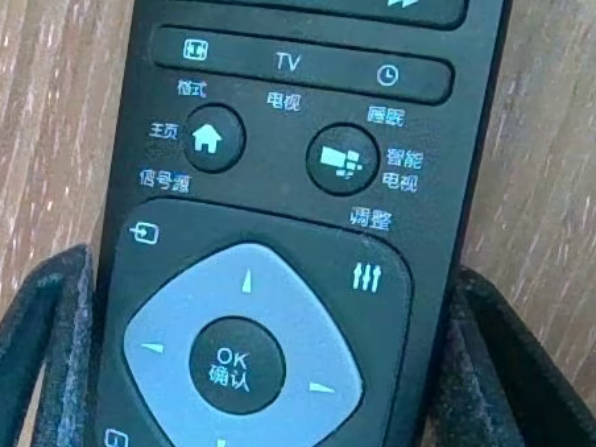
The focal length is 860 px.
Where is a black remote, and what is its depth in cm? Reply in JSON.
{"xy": [313, 58], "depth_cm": 10.8}
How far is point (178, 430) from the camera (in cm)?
12.0
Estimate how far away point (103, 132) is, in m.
0.135
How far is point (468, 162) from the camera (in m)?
0.104
